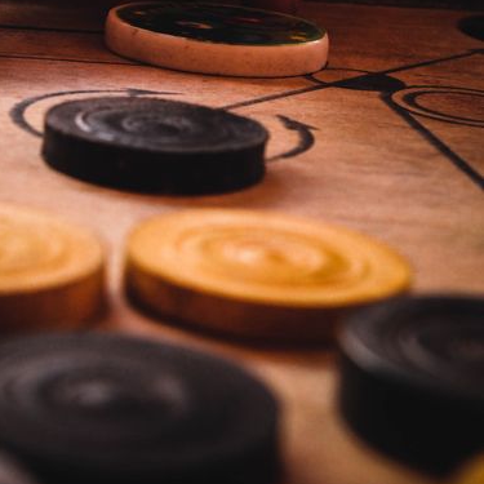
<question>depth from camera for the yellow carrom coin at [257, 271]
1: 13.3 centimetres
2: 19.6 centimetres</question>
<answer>2</answer>
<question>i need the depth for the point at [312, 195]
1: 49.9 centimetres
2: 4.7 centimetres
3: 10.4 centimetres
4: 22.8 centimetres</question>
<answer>4</answer>
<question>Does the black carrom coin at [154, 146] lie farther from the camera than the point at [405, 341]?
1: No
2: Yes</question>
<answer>2</answer>
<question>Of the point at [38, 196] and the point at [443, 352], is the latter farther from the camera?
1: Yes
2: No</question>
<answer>2</answer>
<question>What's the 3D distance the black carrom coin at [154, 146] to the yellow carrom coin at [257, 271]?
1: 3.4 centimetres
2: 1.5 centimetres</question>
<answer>1</answer>
